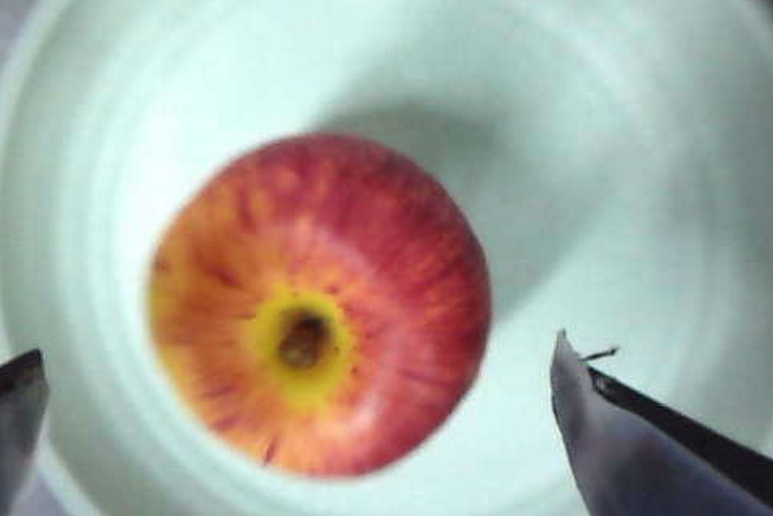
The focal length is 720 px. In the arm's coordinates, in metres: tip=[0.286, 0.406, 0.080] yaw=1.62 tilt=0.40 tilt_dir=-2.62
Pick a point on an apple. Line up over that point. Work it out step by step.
Apple: pixel (321, 302)
Spot straight below the gripper: (306, 372)
Gap right in the picture ≈ 0.004 m
Gap up in the picture ≈ 0.014 m
Picture right, in the arm's axes = (cos(yaw), sin(yaw)) = (cos(1.62), sin(1.62)) = (-0.049, 0.999)
Picture up, in the arm's axes = (-sin(yaw), cos(yaw)) = (-0.999, -0.049)
Move = gap right × picture right + gap up × picture up = 0.004 × (-0.049, 0.999) + 0.014 × (-0.999, -0.049) = (-0.014, 0.003) m
New position = tip + move = (0.286, 0.406) + (-0.014, 0.003) = (0.272, 0.409) m
Length of the move = √((-0.014)² + 0.003²) = 0.014 m
Lined up to begin with (within 0.02 m)? 0.014 < 0.02, so yes
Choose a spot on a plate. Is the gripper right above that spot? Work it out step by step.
Plate: pixel (103, 137)
Spot straight below the gripper: (306, 372)
Gap right in the picture ≈ -0.070 m
Gap up in the picture ≈ 0.049 m
Picture right, in the arm's axes = (cos(yaw), sin(yaw)) = (cos(1.62), sin(1.62)) = (-0.049, 0.999)
Picture up, in the arm's axes = (-sin(yaw), cos(yaw)) = (-0.999, -0.049)
Move = gap right × picture right + gap up × picture up = -0.070 × (-0.049, 0.999) + 0.049 × (-0.999, -0.049) = (-0.046, -0.072) m
New position = tip + move = (0.286, 0.406) + (-0.046, -0.072) = (0.240, 0.334) m
Length of the move = √((-0.046)² + (-0.072)²) = 0.085 m
Lined up (within 0.02 m)? 0.085 ≥ 0.02, so no
